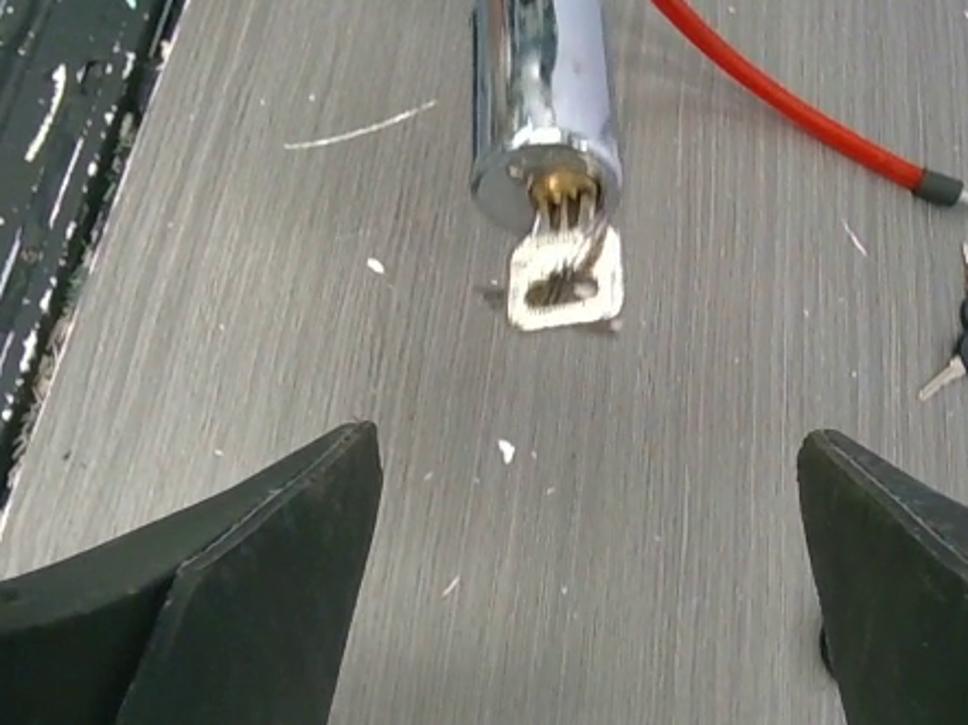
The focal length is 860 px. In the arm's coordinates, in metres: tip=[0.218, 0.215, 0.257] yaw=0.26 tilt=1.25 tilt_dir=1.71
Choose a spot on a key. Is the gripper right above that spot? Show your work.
Key: at (568, 283)
Spot straight below the gripper: (396, 573)
Gap right in the image ≈ -0.013 m (measured parallel to the ground, though from here the point appears right of the landing spot)
Gap up in the image ≈ 0.018 m
Image right, in the arm's axes = (cos(yaw), sin(yaw)) = (cos(0.26), sin(0.26)) = (0.966, 0.257)
Image up, in the arm's axes = (-sin(yaw), cos(yaw)) = (-0.257, 0.966)
Move = gap right × image right + gap up × image up = -0.013 × (0.966, 0.257) + 0.018 × (-0.257, 0.966) = (-0.017, 0.014) m
New position = tip + move = (0.218, 0.215) + (-0.017, 0.014) = (0.201, 0.229) m
Distance to move = √((-0.017)² + 0.014²) = 0.022 m
Lined up (within 0.02 m)? 0.022 ≥ 0.02, so no
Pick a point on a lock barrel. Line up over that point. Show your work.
Lock barrel: at (542, 93)
Spot straight below the gripper: (396, 573)
Gap right in the image ≈ -0.018 m (measured parallel to the ground, though from here the point appears right of the landing spot)
Gap up in the image ≈ 0.047 m
Image right, in the arm's axes = (cos(yaw), sin(yaw)) = (cos(0.26), sin(0.26)) = (0.966, 0.257)
Image up, in the arm's axes = (-sin(yaw), cos(yaw)) = (-0.257, 0.966)
Move = gap right × image right + gap up × image up = -0.018 × (0.966, 0.257) + 0.047 × (-0.257, 0.966) = (-0.029, 0.041) m
New position = tip + move = (0.218, 0.215) + (-0.029, 0.041) = (0.189, 0.256) m
Distance to move = √((-0.029)² + 0.041²) = 0.050 m
Lined up before the move (within 0.02 m)? 0.050 ≥ 0.02, so no
